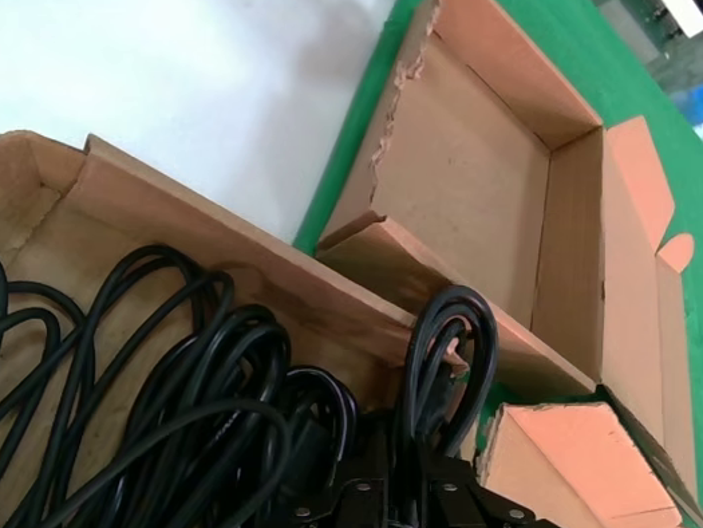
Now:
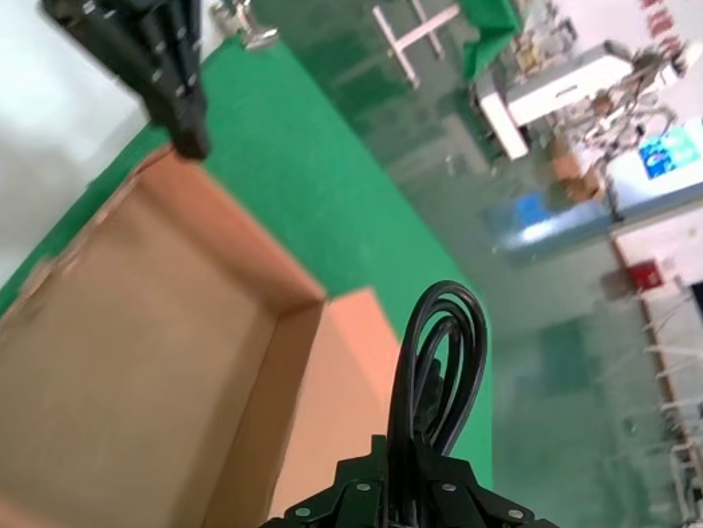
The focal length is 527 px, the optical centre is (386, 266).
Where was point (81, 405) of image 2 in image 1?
[426, 210]
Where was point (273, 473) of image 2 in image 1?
[599, 275]
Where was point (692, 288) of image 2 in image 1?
out of view
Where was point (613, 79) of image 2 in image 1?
out of view
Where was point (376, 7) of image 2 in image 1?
out of view
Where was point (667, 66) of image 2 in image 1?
out of view
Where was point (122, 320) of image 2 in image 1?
[437, 143]
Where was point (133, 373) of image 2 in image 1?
[455, 189]
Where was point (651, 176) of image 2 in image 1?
out of view
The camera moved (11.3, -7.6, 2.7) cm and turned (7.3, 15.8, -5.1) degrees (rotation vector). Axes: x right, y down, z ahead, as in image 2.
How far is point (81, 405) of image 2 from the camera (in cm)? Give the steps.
Match in image 1: (426, 210)
Lens distortion: small
With the camera's turn undone = (426, 210) rotated by (-7.3, -15.8, 5.1) degrees = (281, 275)
Disparity in x = 281 - 81 = 200 px
Pixels from centre = 281 - 386 = -105 px
Depth = (focal length * move right - pixels from centre * move ahead) / disparity = (527 * 11.3 - (-105) * 2.7) / 200 = (5955.1 - (-283.5)) / 200 = 6238.6 / 200 = 31.2 cm
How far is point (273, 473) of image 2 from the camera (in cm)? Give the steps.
Match in image 1: (599, 275)
Lens distortion: small
With the camera's turn undone = (599, 275) rotated by (-7.3, -15.8, 5.1) degrees = (440, 352)
Disparity in x = 440 - 273 = 167 px
Pixels from centre = 440 - 386 = 54 px
Depth = (focal length * move right - pixels from centre * move ahead) / disparity = (527 * 11.3 - 54 * 2.7) / 167 = (5955.1 - 145.8) / 167 = 5809.3 / 167 = 34.8 cm
